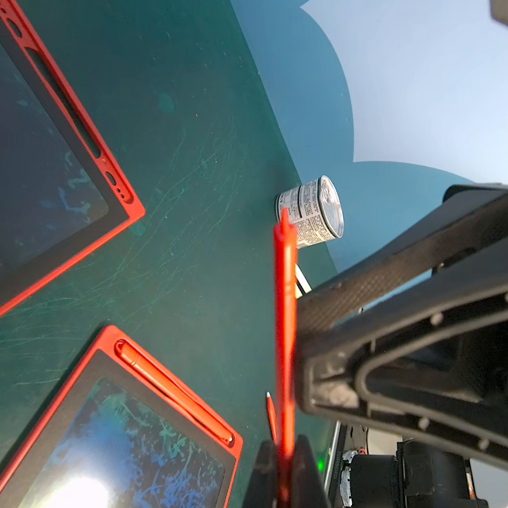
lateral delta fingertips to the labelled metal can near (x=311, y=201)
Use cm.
right: 3.3
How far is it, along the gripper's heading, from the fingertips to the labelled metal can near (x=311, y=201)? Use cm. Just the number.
29.1
